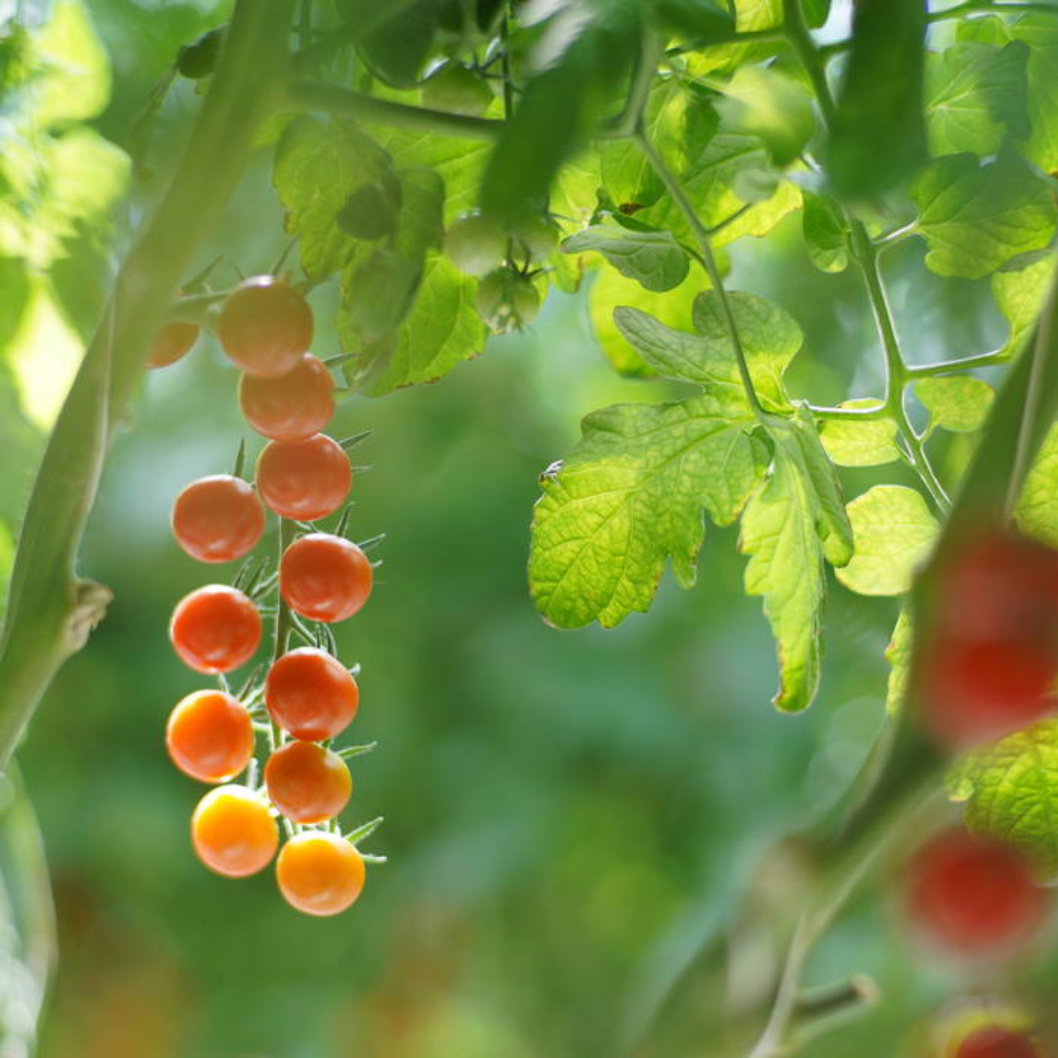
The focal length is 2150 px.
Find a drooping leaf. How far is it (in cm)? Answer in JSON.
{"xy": [788, 569], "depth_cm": 57.7}
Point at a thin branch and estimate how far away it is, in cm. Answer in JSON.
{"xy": [390, 112], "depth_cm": 49.7}
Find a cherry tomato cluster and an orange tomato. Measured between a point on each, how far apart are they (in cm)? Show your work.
Cherry tomato cluster: pixel (286, 594), depth ≈ 60.9 cm
Orange tomato: pixel (210, 736), depth ≈ 62.7 cm
Difference across the image ≈ 4.9 cm
Depth difference = 62.7 − 60.9 = 1.8 cm
Straight-line distance = √(difference across the image² + depth difference²) = √(4.9² + 1.8²) = 5.2 cm
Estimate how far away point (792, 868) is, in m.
0.370
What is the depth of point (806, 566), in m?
0.572
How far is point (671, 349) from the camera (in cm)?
57.5
